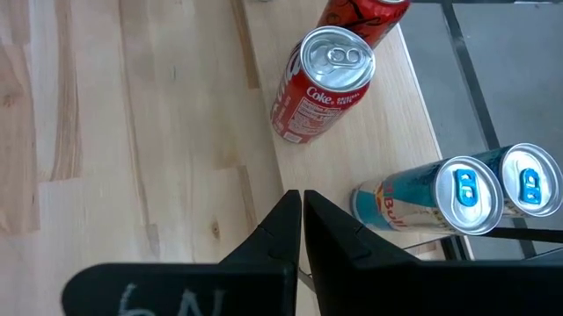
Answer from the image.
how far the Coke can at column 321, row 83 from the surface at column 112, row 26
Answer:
About 30.3 cm.
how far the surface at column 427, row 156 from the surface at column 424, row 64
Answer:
roughly 136.9 cm
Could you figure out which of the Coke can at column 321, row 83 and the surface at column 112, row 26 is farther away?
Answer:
The surface at column 112, row 26 is deeper.
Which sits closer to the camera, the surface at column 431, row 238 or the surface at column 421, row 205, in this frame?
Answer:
Going with the surface at column 421, row 205.
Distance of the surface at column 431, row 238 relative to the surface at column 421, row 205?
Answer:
About 15.8 cm, straight-line.
